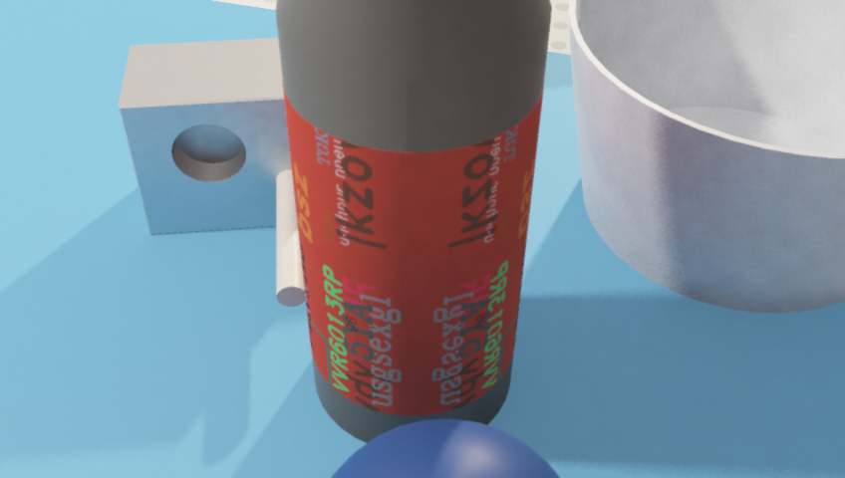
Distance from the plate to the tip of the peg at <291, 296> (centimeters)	4.9
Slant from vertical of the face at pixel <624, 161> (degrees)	10
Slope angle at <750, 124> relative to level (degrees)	0
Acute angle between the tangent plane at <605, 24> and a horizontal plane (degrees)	80
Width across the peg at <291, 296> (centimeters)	0.8
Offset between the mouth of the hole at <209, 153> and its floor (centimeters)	0.9
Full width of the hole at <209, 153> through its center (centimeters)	2.1
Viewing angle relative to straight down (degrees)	47
